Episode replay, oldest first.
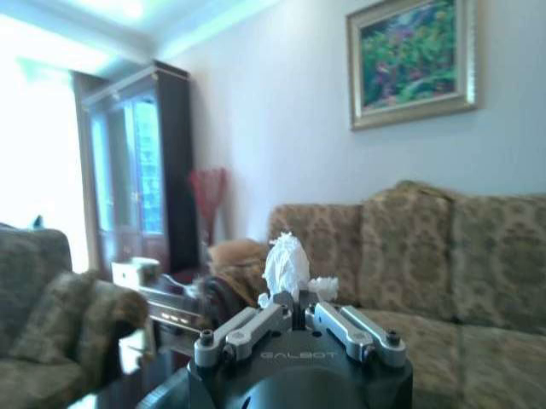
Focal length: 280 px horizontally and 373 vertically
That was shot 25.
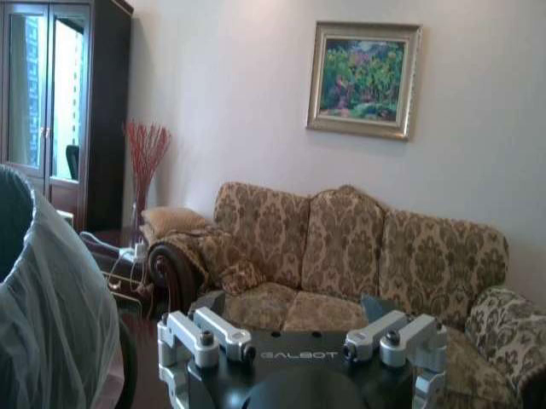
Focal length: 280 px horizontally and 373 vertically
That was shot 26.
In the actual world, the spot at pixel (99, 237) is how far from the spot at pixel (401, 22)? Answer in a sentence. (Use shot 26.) The spot at pixel (401, 22) lies at a distance from the spot at pixel (99, 237) of about 265 centimeters.
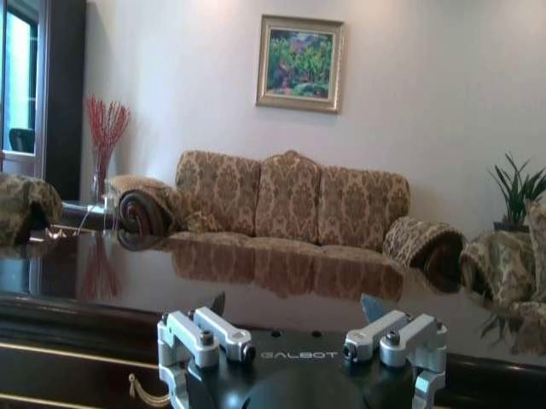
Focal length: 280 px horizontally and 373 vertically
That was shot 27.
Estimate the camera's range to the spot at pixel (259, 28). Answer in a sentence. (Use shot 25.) The picture puts the spot at pixel (259, 28) at a depth of 257 centimeters.
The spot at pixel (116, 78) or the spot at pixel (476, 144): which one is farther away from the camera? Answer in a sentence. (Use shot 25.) From the camera's viewpoint, the farther of the spot at pixel (116, 78) and the spot at pixel (476, 144) is the spot at pixel (116, 78).
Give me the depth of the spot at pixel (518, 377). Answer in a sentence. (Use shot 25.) Measured from the camera, the spot at pixel (518, 377) is 106 centimeters away.
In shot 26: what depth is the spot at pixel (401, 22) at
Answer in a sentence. Looking through the camera, the spot at pixel (401, 22) is about 212 centimeters away.
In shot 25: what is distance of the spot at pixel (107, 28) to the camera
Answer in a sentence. The range from the camera to the spot at pixel (107, 28) is 298 centimeters.
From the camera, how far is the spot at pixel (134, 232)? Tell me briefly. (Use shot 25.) The spot at pixel (134, 232) sits 313 centimeters from the camera.
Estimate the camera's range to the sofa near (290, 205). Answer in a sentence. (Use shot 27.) The camera sees the sofa near (290, 205) at a depth of 239 centimeters.
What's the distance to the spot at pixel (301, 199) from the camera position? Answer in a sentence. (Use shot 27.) Looking through the camera, the spot at pixel (301, 199) is about 240 centimeters away.
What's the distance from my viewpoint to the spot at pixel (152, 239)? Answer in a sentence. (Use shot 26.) The estimated depth of the spot at pixel (152, 239) from the camera is 209 centimeters.
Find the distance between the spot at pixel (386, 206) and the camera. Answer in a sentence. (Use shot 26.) The distance from the camera to the spot at pixel (386, 206) is 220 centimeters.
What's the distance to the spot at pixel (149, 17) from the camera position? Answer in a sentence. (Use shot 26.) In camera coordinates, the spot at pixel (149, 17) has a depth of 267 centimeters.
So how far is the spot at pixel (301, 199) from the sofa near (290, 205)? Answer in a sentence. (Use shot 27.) The straight-line distance between the spot at pixel (301, 199) and the sofa near (290, 205) is 11 centimeters.
